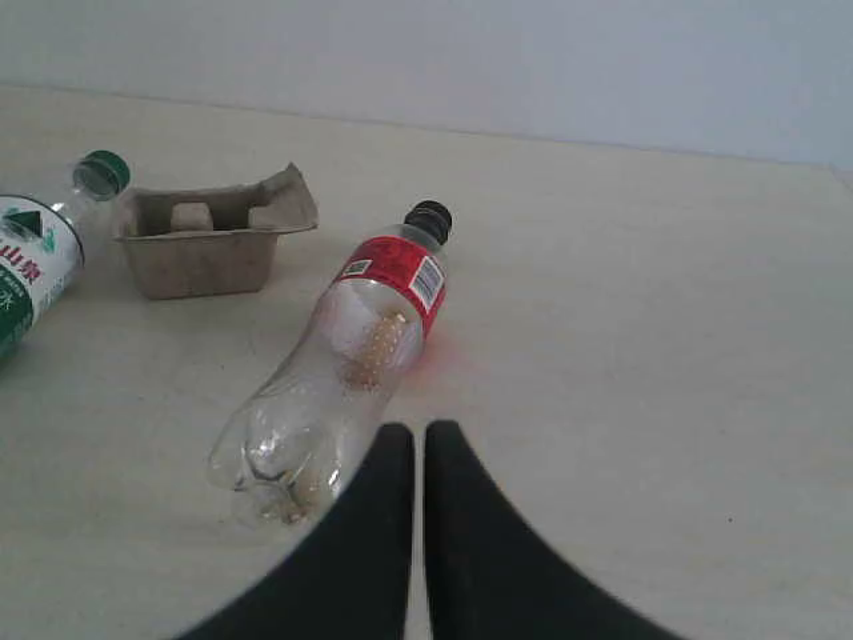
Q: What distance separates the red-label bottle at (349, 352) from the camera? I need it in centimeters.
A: The camera is 32.8 cm from the red-label bottle at (349, 352).
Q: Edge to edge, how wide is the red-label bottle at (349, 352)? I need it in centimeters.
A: Around 5.8 cm, I'd say.
